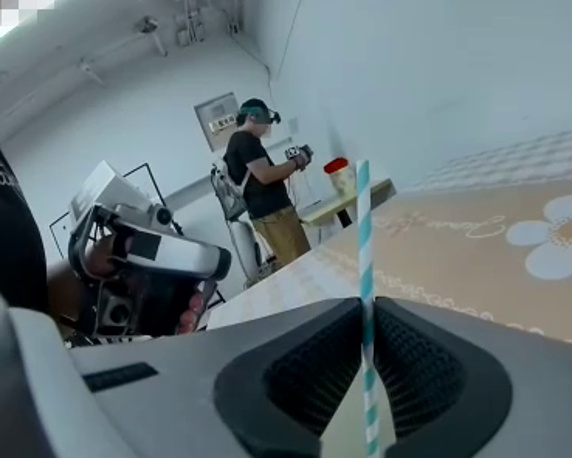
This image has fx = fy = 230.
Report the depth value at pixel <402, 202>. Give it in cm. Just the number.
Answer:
62.6
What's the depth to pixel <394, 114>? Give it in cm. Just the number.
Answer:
97.0
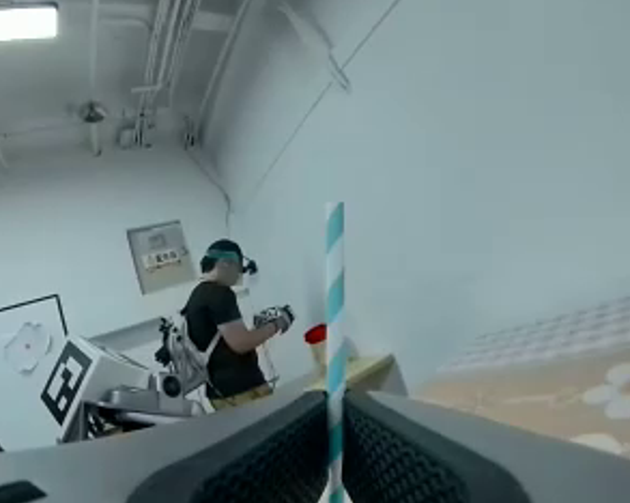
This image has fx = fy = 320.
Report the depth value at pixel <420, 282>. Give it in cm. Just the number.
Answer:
138.0
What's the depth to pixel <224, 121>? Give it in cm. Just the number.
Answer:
248.3
